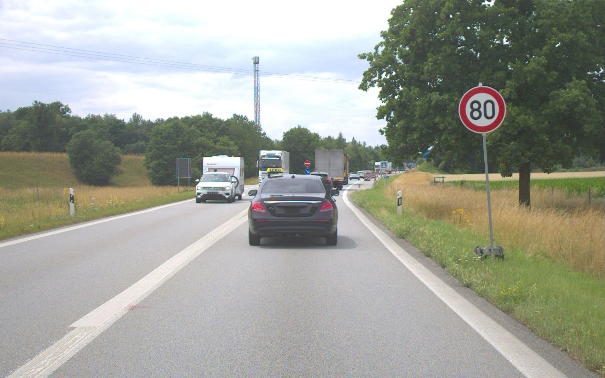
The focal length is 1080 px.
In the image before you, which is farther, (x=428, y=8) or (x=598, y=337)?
(x=428, y=8)

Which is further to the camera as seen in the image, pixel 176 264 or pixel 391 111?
pixel 391 111

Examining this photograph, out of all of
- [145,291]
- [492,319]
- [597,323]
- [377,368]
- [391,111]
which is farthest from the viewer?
[391,111]

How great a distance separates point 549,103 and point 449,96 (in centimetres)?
580

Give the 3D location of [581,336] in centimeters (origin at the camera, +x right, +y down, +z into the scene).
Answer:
(246, 132, 945)

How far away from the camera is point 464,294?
13536mm

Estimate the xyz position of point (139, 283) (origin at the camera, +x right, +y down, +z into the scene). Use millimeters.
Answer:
(-2169, 1318, 14510)

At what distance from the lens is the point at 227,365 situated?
8486 millimetres

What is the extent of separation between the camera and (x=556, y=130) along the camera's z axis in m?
36.4

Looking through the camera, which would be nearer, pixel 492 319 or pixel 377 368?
pixel 377 368

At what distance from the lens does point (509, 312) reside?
39.1 ft

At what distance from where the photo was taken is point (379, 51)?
40347mm

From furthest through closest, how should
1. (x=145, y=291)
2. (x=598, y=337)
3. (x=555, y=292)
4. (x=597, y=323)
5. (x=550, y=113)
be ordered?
(x=550, y=113) → (x=145, y=291) → (x=555, y=292) → (x=597, y=323) → (x=598, y=337)

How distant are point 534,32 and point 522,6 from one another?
13.2 feet

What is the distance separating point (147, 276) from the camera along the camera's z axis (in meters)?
15.7

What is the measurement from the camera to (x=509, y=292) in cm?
1232

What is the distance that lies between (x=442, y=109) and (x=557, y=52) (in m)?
4.45

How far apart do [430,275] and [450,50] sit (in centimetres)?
2394

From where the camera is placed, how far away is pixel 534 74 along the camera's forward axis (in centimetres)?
3645

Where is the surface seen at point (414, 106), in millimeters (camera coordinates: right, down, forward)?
(4240, -2905, 40277)

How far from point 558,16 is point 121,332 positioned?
96.8 feet

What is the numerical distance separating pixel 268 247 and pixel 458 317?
35.2 feet

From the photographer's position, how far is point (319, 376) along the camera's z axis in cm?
809
